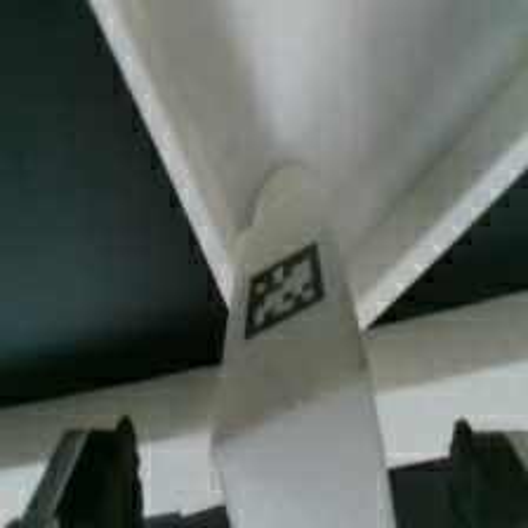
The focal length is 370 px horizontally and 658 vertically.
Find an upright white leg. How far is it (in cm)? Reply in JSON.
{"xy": [288, 390], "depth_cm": 7.6}
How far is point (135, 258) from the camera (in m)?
0.17
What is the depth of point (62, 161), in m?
0.16
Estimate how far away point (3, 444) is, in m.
0.16
